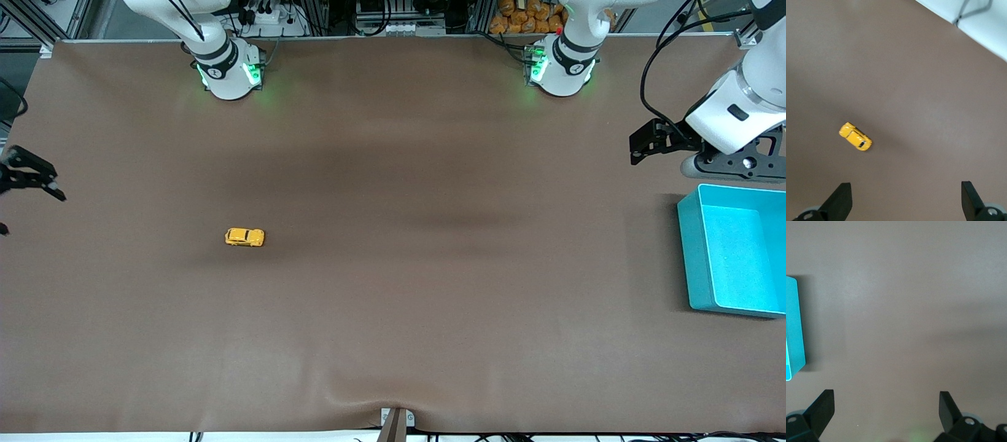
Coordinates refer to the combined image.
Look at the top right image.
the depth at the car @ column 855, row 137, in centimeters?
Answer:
The car @ column 855, row 137 is at a depth of 56.9cm.
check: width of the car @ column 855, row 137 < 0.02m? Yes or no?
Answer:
no
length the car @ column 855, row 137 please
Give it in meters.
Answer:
End to end, the car @ column 855, row 137 spans about 0.108m.
